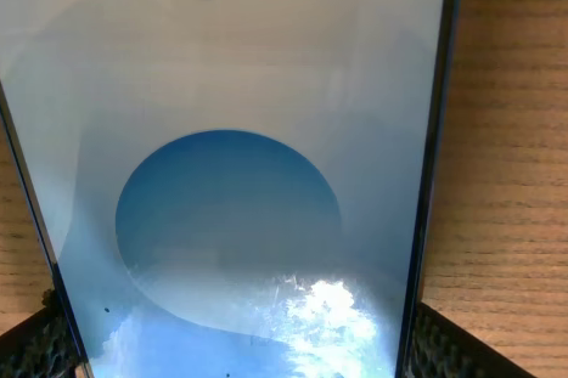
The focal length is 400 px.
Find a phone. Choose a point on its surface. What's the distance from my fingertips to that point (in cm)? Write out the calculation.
Where the fingertips would meet: pixel (238, 326), depth ≈ 9.5 cm
Phone: pixel (219, 96), depth ≈ 6.9 cm
Ahead = object depth - fingertip depth = 6.9 - 9.5 = -2.6 cm
Right of the fingertips ≈ -0.3 cm
Down from the fingertips ≈ -4.9 cm
Straight-line distance = sqrt(ahead^2 + right^2 + down^2) = sqrt((-2.6)^2 + (-0.3)^2 + (-4.9)^2) = 5.6 cm
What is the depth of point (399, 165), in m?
0.074
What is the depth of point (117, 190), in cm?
7.7
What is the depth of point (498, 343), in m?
0.099
